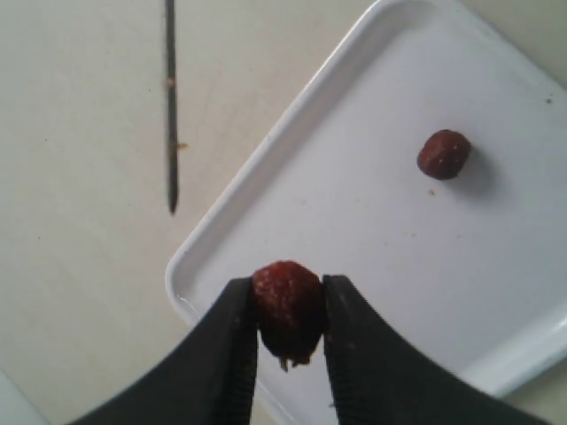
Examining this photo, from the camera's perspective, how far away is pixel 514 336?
0.780 feet

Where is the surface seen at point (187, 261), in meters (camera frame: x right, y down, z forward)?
(-0.066, 0.049, 0.307)

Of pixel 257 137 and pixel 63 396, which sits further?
pixel 63 396

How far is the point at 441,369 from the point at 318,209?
19.3 cm

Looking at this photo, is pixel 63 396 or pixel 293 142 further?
pixel 63 396

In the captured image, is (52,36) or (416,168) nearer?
(416,168)

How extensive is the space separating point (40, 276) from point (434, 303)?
324mm

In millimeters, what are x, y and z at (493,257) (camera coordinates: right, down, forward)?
(112, 34, 233)

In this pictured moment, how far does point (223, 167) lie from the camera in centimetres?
28.8

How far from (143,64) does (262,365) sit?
22.2 cm

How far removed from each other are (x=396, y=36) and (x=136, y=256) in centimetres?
23.8

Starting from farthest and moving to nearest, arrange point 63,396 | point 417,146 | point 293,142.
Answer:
point 63,396 > point 293,142 > point 417,146

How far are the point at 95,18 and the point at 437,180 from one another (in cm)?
24.9

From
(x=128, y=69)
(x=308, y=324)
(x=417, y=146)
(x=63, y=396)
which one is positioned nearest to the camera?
(x=308, y=324)

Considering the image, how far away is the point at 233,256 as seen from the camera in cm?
29.7

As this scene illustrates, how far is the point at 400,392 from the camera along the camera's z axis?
65mm

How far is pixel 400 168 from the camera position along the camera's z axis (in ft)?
0.793

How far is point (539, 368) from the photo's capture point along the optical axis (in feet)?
0.749

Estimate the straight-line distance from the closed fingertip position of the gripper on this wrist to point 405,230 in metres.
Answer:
0.145

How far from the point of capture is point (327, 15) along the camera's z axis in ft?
0.794

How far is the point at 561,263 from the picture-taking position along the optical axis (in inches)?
8.74

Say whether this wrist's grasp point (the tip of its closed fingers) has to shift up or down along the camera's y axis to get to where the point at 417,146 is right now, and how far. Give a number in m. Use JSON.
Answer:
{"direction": "up", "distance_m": 0.057}

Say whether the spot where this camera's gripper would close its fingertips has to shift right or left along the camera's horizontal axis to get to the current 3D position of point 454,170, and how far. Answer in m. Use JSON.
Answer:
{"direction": "right", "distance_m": 0.083}

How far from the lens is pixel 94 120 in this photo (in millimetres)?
322

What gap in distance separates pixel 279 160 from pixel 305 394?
160mm

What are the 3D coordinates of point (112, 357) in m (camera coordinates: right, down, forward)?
(-0.142, 0.138, 0.368)

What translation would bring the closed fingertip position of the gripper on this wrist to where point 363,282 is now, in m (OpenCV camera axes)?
(0.048, 0.023, 0.144)
